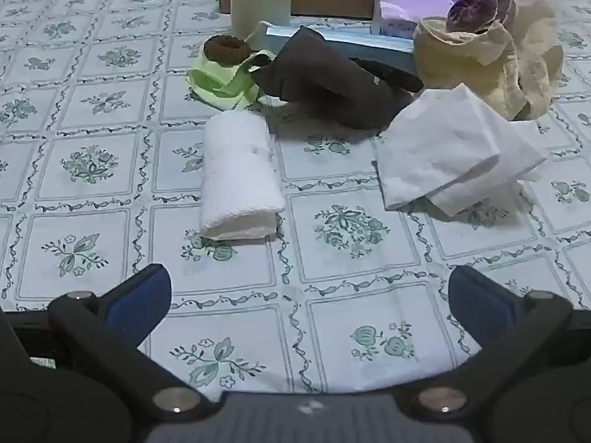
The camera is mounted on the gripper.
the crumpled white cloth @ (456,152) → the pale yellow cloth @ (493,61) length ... 132 millimeters.
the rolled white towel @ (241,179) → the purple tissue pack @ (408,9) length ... 262 millimeters.
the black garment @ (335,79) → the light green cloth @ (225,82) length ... 121 millimeters.
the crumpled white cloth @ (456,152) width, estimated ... 105 millimeters.
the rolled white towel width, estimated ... 57 millimeters.
